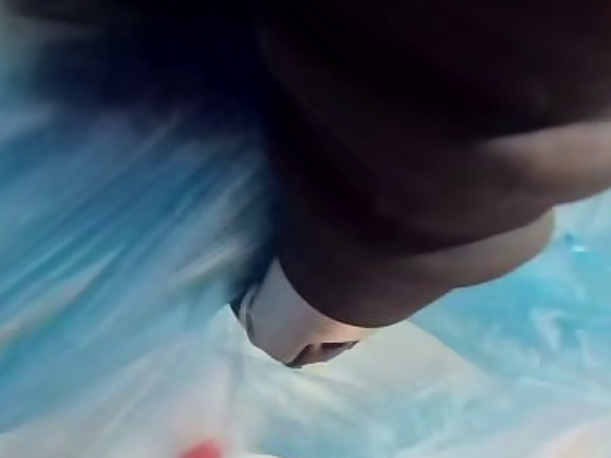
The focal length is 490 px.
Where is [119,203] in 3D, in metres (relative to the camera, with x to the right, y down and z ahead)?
(-0.032, -0.004, 0.084)

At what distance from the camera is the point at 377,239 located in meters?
0.068

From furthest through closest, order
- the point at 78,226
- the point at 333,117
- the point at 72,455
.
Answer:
the point at 72,455
the point at 78,226
the point at 333,117

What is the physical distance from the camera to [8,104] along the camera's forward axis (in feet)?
0.252

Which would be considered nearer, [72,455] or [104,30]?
[104,30]

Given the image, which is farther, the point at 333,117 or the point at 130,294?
the point at 130,294

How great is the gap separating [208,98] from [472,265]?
48 millimetres

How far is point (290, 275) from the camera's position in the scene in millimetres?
84

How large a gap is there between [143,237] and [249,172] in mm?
22

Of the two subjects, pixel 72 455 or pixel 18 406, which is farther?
pixel 72 455

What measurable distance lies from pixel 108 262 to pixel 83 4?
0.041 meters

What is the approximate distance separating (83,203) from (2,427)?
5.5cm

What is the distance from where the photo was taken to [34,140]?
0.261ft

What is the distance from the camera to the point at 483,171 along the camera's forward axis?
5.5 centimetres

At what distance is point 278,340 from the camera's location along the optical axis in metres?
0.098

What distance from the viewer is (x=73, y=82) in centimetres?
7.6

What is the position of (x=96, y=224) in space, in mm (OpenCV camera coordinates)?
(-36, -1, 84)

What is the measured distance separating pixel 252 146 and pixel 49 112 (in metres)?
0.032

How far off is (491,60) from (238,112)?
0.152 feet

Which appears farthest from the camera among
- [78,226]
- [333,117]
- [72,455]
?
[72,455]

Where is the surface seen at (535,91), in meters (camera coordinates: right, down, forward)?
(0.021, -0.012, 0.047)

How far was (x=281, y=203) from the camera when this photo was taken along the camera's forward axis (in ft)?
0.277

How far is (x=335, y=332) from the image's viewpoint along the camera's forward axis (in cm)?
8.9
